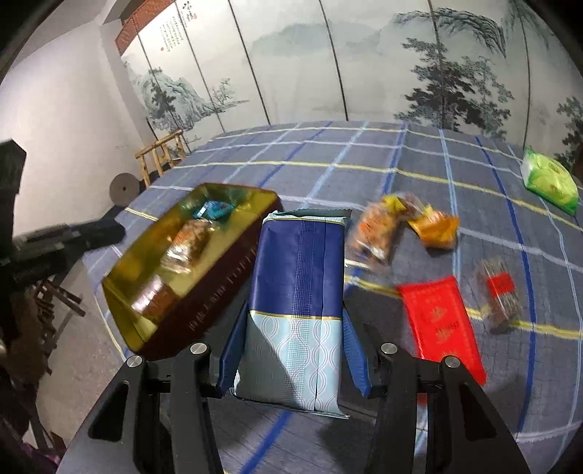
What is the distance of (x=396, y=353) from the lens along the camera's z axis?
71 mm

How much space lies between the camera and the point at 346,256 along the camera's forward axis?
0.23m

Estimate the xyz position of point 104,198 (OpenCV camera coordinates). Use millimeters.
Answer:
(-2607, -676, 2239)

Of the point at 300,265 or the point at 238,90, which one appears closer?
the point at 300,265

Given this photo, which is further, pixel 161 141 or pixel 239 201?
pixel 161 141

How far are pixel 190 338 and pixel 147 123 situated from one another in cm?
354.7

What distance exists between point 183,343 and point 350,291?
0.17 meters

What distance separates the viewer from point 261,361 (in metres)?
0.10

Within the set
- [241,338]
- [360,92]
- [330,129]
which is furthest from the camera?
[360,92]

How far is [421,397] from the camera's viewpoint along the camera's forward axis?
120 millimetres

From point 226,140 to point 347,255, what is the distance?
2.162ft

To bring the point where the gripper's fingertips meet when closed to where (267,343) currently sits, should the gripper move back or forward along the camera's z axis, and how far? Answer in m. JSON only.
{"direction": "back", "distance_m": 0.026}

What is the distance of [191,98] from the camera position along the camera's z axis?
1366 millimetres

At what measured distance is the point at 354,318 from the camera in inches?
3.93

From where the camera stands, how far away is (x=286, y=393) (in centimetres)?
9.0

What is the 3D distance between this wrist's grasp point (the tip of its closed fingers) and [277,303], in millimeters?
20

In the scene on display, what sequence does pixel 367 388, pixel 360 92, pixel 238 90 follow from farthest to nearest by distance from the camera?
pixel 238 90, pixel 360 92, pixel 367 388

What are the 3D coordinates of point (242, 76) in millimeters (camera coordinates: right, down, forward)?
(-309, -1049, 1064)

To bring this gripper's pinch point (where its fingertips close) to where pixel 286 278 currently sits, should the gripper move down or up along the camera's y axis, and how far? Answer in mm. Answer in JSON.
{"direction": "up", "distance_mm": 20}

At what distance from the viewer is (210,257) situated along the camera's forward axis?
287 mm

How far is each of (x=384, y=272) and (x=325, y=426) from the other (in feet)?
0.50

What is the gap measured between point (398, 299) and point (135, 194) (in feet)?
11.21

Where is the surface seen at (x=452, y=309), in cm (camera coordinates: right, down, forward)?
(13.7, 5.3, 15.0)

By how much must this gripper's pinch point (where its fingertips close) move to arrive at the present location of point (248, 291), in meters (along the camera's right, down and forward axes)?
(-0.049, 0.011, 0.107)

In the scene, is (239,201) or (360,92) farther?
(360,92)

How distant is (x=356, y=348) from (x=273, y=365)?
0.04m

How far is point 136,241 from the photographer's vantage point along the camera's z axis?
0.28 metres
